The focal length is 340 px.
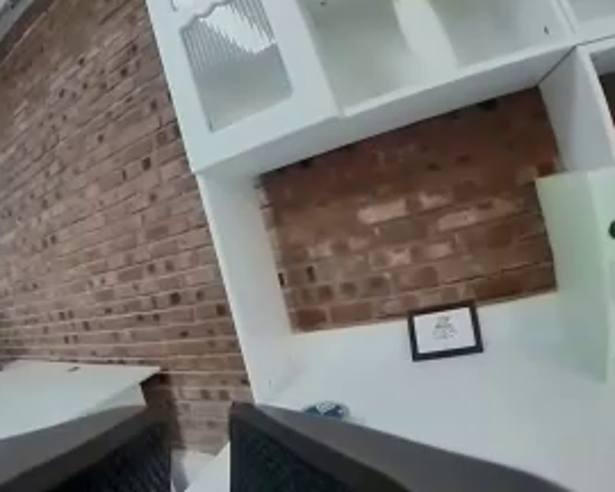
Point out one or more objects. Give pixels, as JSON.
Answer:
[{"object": "tape", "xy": [329, 413]}]

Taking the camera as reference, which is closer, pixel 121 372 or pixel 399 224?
pixel 399 224

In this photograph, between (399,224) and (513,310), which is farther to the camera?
(399,224)

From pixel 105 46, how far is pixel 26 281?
4.132ft

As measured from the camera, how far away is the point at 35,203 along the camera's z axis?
4.231 ft

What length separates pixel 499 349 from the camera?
29.26 inches

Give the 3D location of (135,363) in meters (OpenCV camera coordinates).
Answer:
(-0.662, 0.481, 1.209)

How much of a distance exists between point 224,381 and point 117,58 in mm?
1256

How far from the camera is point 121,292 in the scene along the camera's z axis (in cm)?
118.2

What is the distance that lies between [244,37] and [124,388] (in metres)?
1.078

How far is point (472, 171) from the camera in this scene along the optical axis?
82.7 cm

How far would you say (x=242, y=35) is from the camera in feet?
1.937

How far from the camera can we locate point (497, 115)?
792mm

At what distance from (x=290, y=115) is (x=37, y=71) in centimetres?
149.3

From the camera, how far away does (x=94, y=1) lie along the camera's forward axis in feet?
3.438

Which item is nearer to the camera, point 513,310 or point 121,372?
point 513,310

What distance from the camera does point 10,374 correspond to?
1230 mm

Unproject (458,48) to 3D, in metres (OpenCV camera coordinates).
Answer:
(0.352, -0.420, 0.708)
